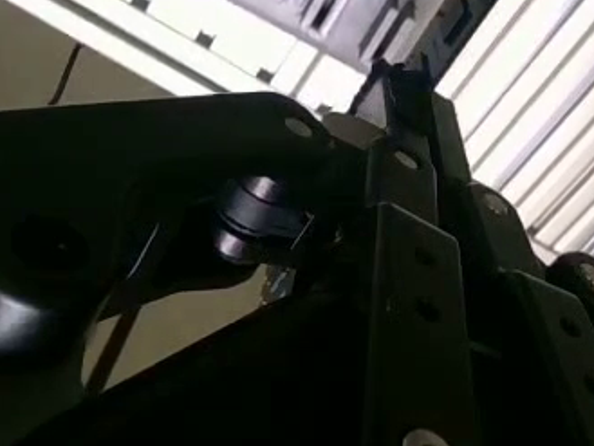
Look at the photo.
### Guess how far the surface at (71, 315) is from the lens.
7.1 cm

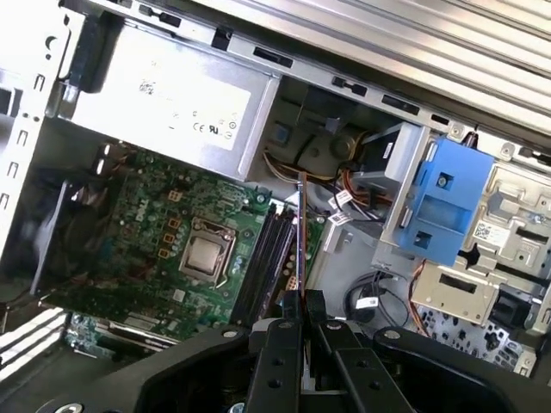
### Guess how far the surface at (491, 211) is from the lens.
24.4 cm

